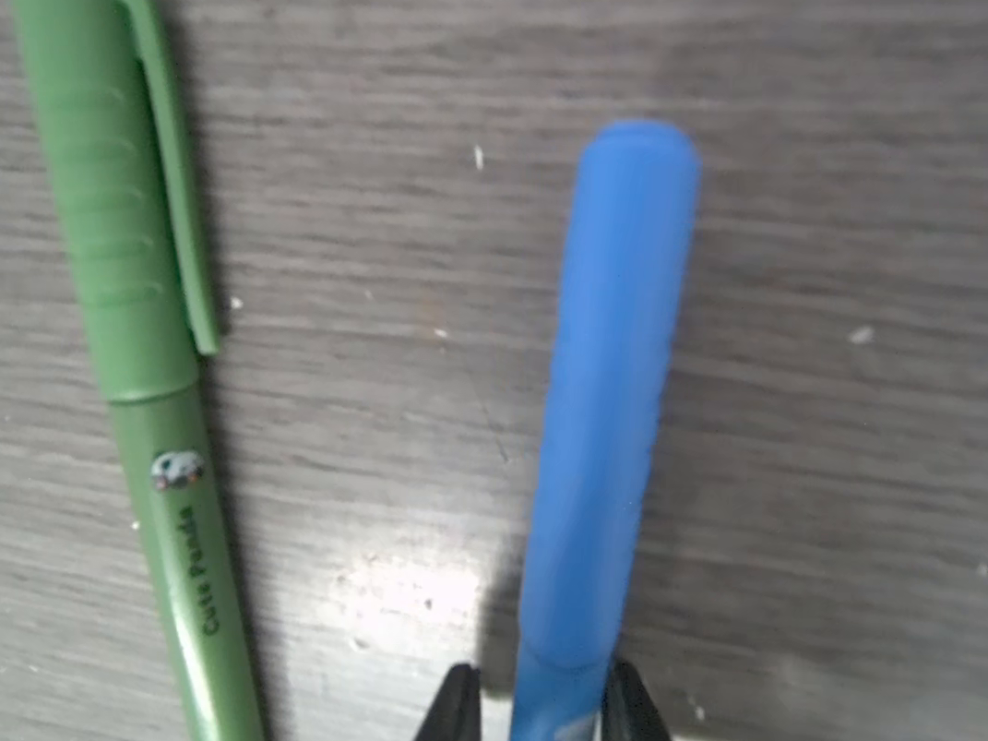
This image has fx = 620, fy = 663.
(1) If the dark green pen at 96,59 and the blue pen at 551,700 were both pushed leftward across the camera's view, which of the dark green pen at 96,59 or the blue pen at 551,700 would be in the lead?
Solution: the dark green pen
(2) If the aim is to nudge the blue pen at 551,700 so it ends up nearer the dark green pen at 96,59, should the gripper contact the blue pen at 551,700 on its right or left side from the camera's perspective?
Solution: right
